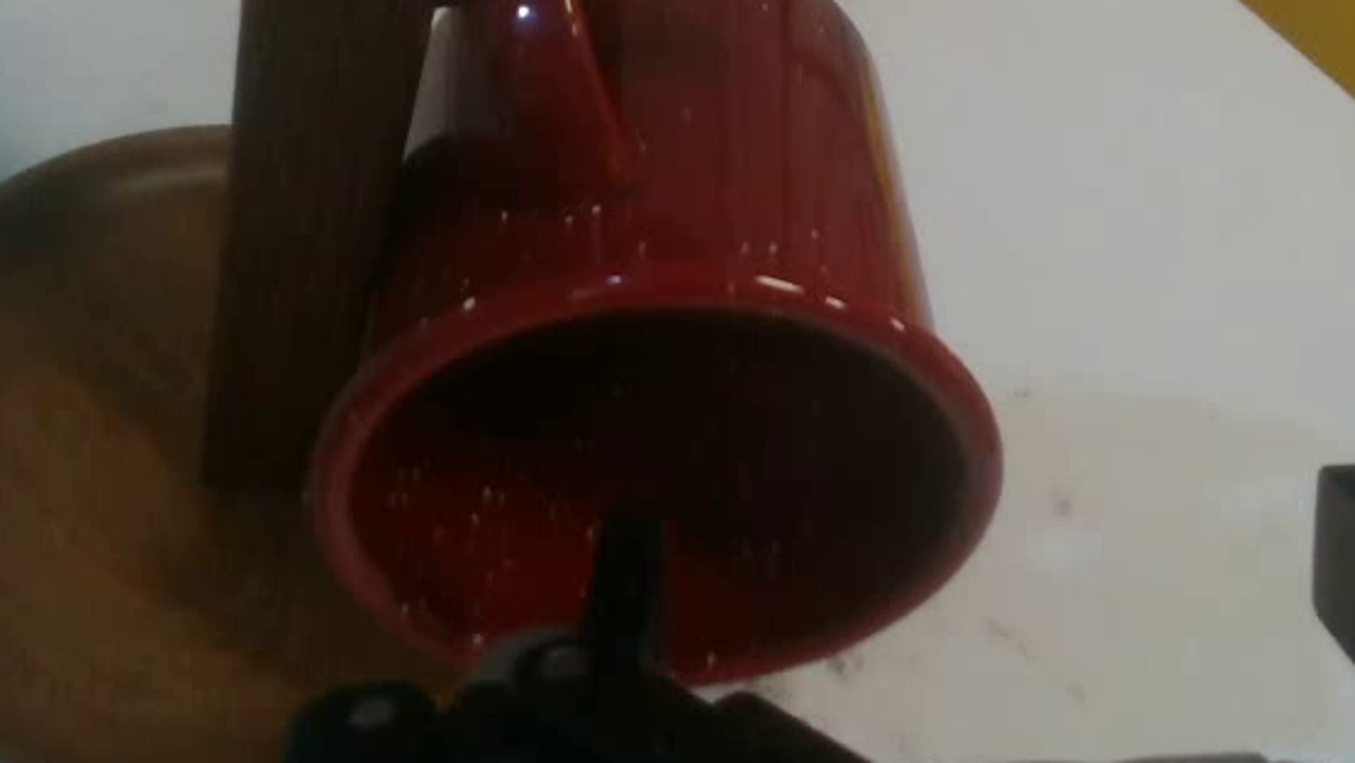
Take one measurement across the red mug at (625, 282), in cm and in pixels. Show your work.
Real size ≈ 8.7 cm
Edges: (397, 222), (971, 375)
Size in the image = sqrt((971 - 397)^2 + (375 - 222)^2) = 594 px
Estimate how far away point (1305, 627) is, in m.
0.355
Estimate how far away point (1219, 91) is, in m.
0.481
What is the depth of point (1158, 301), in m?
0.411
